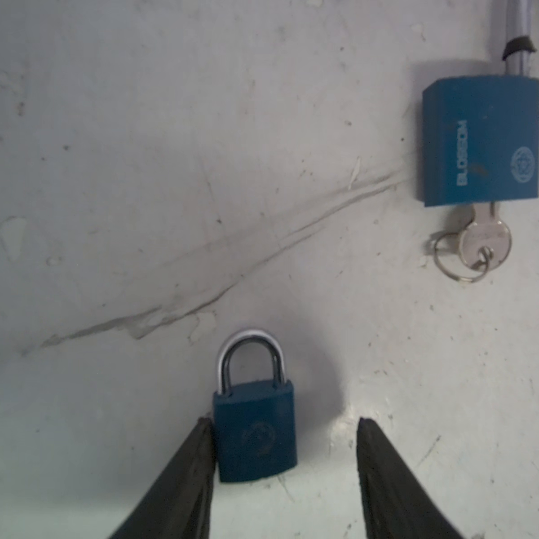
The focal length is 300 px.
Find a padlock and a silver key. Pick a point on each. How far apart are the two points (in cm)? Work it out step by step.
Padlock: pixel (254, 407), depth: about 8.9 cm
Silver key: pixel (485, 232), depth: about 10.1 cm
Difference in the image plane: about 9.0 cm
Depth difference = 10.1 - 8.9 = 1.2 cm
Straight-line distance = sqrt(difference in the image plane^2 + depth difference^2) = sqrt(9.0^2 + 1.2^2) = 9.1 cm
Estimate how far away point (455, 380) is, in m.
0.113
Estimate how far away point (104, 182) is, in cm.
8.5
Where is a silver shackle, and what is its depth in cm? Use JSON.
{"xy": [249, 335], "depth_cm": 9.6}
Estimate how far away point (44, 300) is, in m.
0.086
